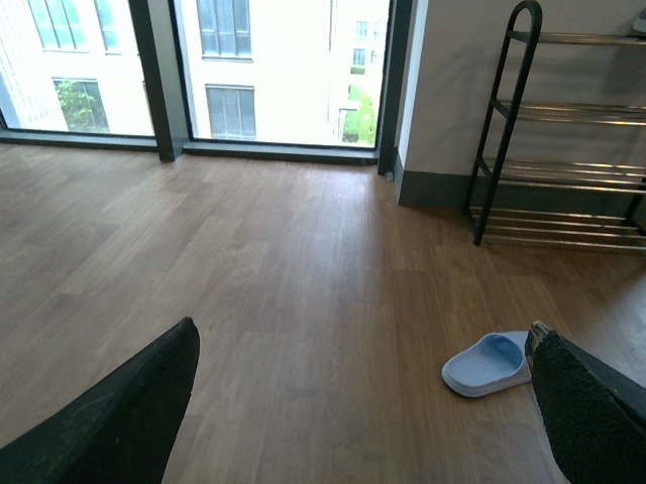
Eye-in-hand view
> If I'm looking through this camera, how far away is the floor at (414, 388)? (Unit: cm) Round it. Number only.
69
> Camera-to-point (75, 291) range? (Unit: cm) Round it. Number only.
89
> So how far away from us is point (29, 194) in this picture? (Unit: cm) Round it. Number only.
130
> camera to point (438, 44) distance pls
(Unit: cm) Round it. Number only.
106
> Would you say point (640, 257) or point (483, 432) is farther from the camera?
point (640, 257)
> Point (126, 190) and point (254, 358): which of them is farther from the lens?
point (126, 190)
